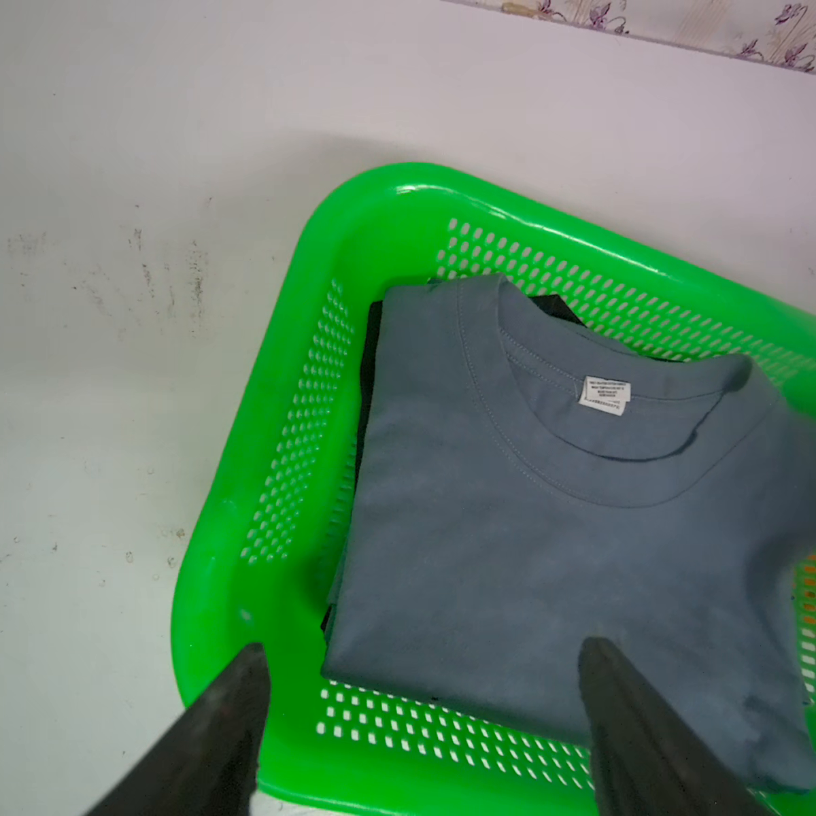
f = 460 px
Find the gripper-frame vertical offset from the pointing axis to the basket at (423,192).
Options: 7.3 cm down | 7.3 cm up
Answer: 7.3 cm up
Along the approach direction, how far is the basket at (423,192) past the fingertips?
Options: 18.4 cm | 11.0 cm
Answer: 18.4 cm
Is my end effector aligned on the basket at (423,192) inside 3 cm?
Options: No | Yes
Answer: No
